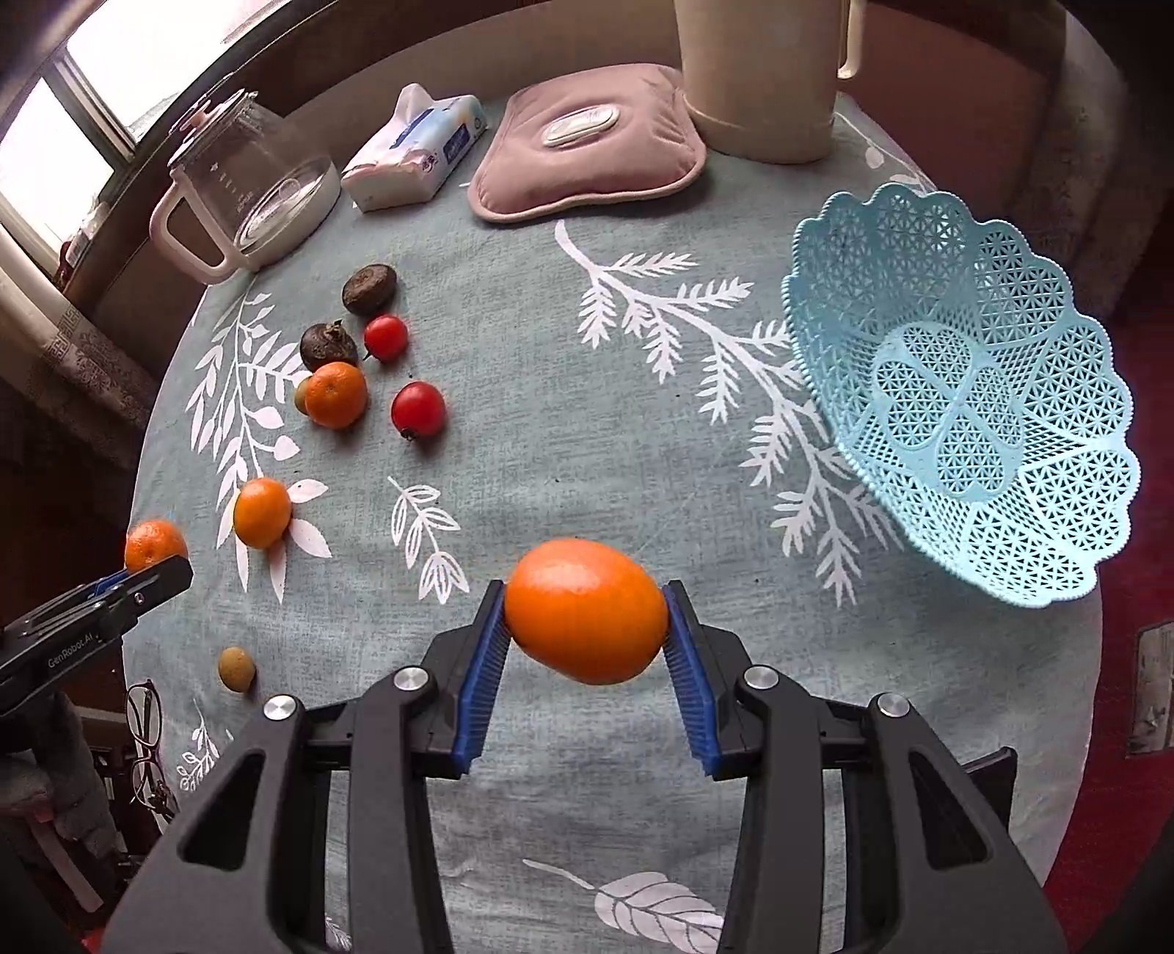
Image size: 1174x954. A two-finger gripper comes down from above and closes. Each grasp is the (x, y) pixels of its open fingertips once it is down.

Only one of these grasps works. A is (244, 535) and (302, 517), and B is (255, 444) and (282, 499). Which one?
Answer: A

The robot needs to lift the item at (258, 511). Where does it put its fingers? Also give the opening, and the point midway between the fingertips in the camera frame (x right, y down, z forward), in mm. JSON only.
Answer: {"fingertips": [[268, 577], [288, 459]], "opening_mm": 75, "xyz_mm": [-189, 22, 233]}

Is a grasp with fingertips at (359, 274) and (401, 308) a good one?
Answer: Yes

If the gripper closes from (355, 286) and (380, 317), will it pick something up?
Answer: Yes

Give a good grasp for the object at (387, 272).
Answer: [[342, 324], [407, 264]]

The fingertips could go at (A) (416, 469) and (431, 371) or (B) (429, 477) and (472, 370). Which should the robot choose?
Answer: A

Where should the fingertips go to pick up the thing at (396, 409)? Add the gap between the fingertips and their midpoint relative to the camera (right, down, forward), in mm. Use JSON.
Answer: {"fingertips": [[395, 454], [456, 380]], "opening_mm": 52, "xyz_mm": [-84, -35, 231]}

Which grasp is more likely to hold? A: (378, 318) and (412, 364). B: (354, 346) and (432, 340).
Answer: A

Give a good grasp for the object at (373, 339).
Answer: [[364, 355], [417, 326]]

